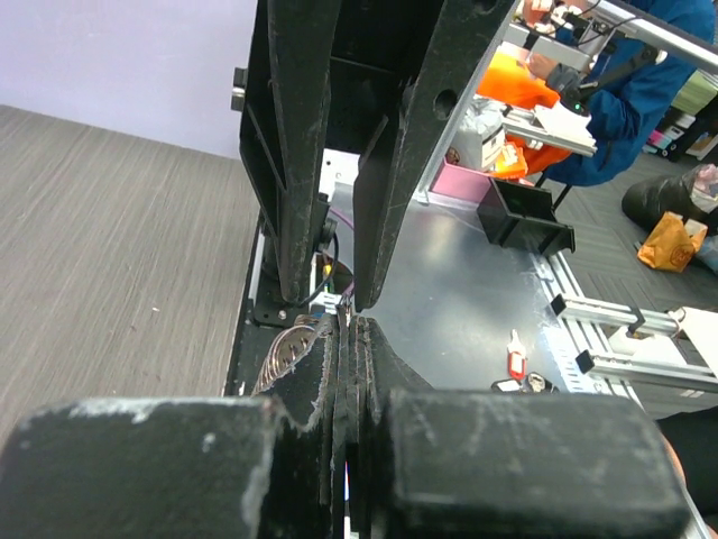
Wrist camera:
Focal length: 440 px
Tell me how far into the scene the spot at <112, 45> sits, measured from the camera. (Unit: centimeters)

66.1 cm.

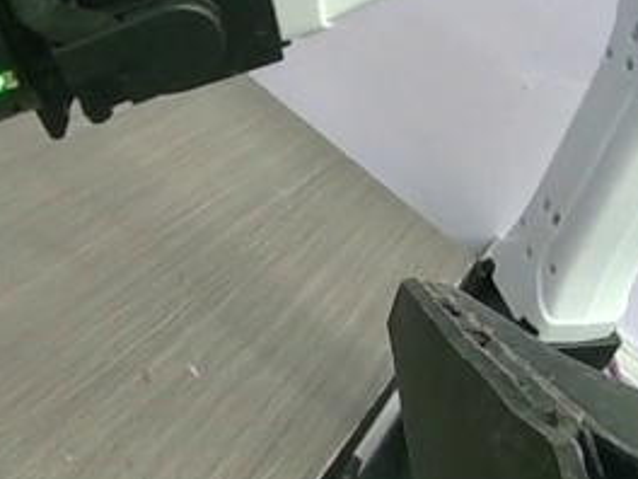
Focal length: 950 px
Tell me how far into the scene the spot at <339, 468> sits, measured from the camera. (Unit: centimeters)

57.6 cm.

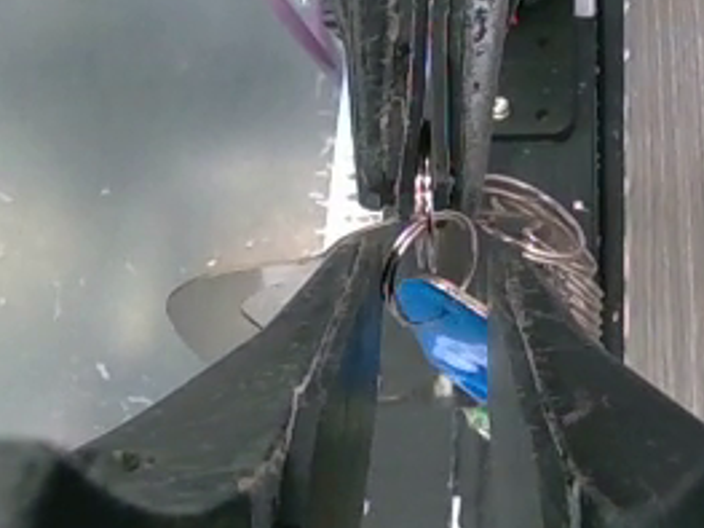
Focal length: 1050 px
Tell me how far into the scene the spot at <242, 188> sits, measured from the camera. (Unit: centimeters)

52.3 cm.

